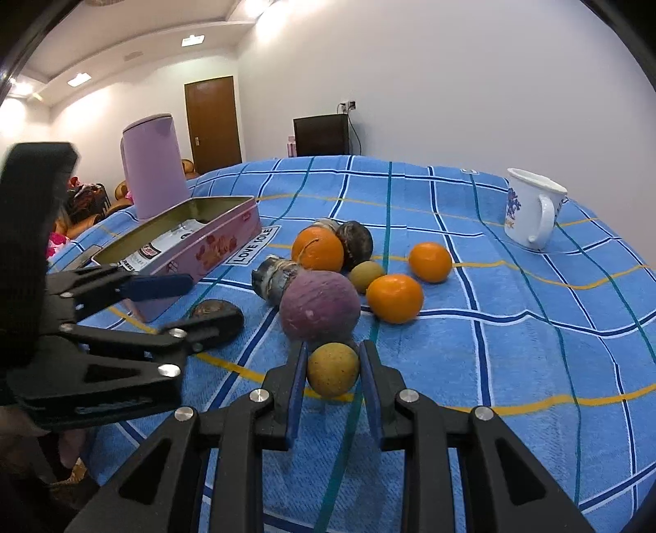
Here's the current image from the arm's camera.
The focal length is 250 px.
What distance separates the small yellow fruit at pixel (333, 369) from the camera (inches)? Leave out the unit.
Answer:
4
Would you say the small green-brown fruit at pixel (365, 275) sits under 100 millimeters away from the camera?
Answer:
no
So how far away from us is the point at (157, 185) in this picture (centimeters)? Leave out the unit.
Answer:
39
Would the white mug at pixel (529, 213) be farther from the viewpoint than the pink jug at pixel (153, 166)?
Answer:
no
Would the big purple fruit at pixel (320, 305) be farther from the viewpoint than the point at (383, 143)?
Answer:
no
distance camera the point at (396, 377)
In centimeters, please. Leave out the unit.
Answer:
9
